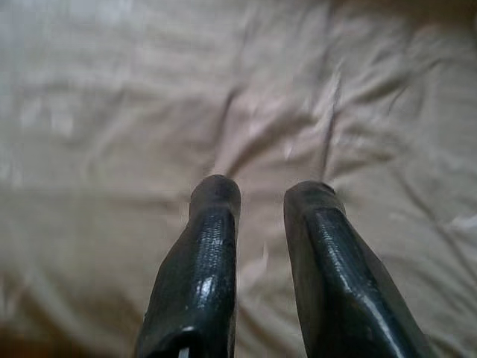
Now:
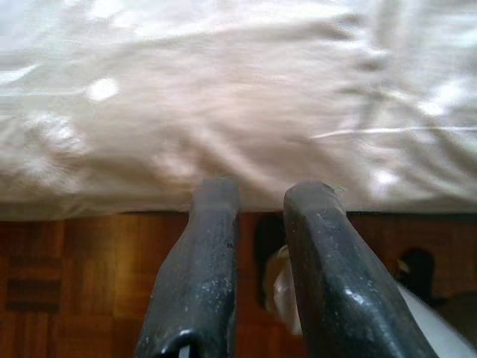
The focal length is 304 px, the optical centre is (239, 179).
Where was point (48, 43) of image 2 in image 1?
out of view
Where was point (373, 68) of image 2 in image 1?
hidden
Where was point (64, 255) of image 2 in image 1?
out of view
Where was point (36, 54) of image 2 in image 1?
out of view
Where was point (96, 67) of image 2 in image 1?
out of view
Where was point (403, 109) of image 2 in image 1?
hidden
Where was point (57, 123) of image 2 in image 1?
out of view
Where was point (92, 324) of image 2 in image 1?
out of view
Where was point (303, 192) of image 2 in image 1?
on the gripper
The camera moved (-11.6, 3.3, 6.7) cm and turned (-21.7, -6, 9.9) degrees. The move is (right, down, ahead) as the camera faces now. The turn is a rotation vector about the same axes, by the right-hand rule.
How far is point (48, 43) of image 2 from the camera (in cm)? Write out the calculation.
In image 1: out of view, so can't triangulate
Depth ≈ 26.5 cm
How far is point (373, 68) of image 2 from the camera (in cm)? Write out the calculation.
In image 1: hidden, so can't triangulate
Depth ≈ 24.9 cm
